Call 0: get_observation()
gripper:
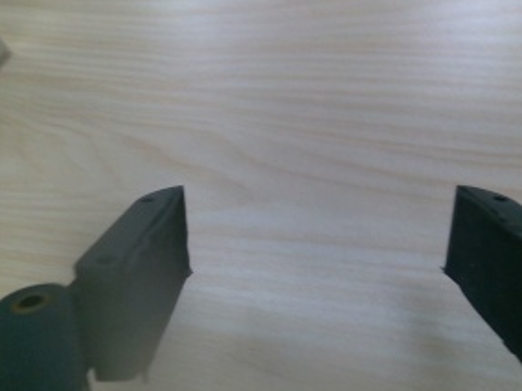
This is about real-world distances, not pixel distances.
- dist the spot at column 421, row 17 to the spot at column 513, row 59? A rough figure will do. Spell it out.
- Five centimetres.
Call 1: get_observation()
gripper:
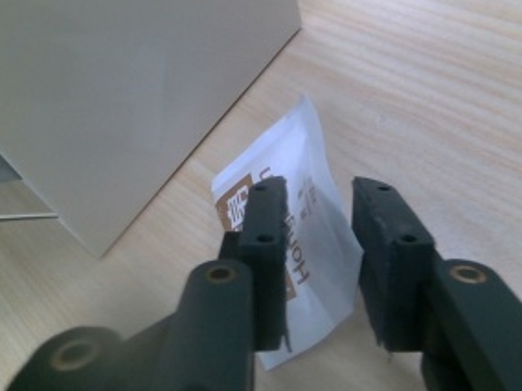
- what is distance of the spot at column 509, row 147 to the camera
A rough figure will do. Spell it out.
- Twelve centimetres.
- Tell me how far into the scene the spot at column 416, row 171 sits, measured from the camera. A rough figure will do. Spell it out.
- Thirteen centimetres.
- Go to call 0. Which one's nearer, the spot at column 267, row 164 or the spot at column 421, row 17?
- The spot at column 267, row 164.
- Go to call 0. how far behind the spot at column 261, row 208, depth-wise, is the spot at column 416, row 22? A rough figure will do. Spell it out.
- Three centimetres.
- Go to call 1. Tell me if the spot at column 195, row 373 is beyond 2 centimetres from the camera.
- Yes.
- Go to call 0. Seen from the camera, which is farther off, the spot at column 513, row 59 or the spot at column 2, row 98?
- The spot at column 2, row 98.
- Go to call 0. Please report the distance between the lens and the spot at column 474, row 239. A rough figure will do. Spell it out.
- Nine centimetres.
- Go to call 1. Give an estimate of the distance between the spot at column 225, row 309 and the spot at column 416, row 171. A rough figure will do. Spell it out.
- Nine centimetres.
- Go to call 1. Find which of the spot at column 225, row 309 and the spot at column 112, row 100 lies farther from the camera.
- The spot at column 112, row 100.
